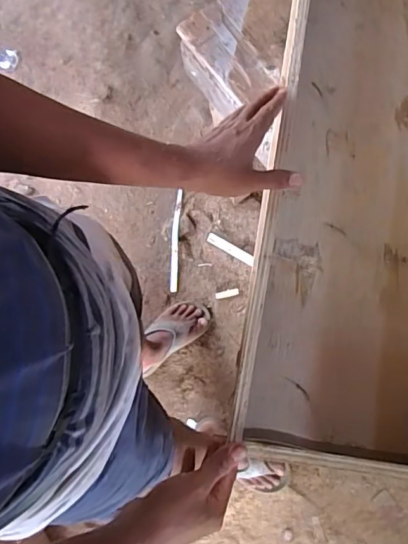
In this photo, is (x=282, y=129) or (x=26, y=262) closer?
(x=26, y=262)

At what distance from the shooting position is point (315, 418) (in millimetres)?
606

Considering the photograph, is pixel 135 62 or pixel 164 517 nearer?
pixel 164 517

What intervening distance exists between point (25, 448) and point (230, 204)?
113.5cm

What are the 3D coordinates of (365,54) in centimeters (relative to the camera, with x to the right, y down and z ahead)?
(25.1, -34.1, 67.6)

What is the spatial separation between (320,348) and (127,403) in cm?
25.5

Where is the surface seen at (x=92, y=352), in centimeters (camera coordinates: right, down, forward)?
(-9.4, 6.7, 42.8)

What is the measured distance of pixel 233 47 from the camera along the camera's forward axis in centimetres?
69.9

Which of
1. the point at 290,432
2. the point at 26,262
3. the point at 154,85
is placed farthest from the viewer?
the point at 154,85

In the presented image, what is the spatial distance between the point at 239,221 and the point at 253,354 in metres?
0.883

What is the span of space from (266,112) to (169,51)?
1.149 metres

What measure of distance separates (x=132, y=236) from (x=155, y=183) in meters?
0.921

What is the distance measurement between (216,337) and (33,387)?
3.447 ft

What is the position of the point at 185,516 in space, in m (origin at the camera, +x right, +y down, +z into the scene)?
(-0.014, 0.233, 0.485)

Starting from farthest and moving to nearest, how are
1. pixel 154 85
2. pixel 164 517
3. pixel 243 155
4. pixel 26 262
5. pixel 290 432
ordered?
pixel 154 85
pixel 290 432
pixel 243 155
pixel 164 517
pixel 26 262

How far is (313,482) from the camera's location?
1.307 meters

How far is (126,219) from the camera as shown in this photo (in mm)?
1428

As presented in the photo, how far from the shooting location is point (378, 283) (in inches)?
24.65

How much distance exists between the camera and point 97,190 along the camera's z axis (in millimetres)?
1415

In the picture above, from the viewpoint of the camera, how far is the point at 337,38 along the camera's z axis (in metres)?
0.683

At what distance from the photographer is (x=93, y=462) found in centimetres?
59.3

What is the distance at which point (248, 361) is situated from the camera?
0.552m

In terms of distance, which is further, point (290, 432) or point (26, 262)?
point (290, 432)
